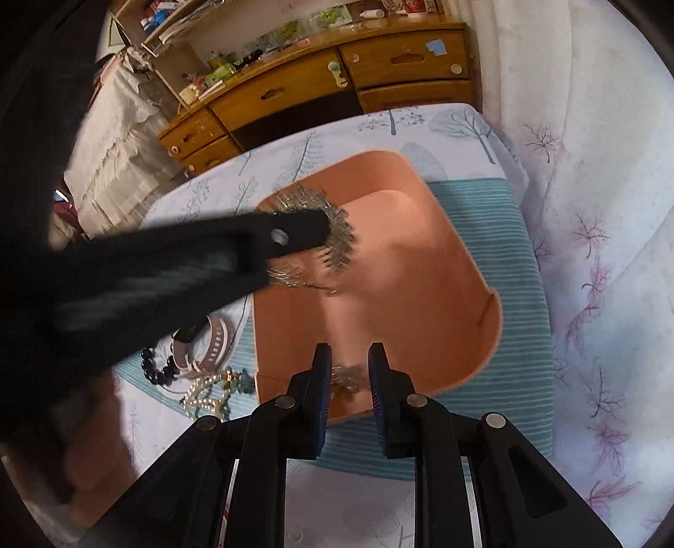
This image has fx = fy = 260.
true distance the surface at (401, 396) to the surface at (413, 264) (cm) = 11.3
true distance the surface at (308, 89) to the surface at (362, 482) (cm) = 87.4
distance from the surface at (386, 202) to the surface at (319, 74) (cm) = 65.0
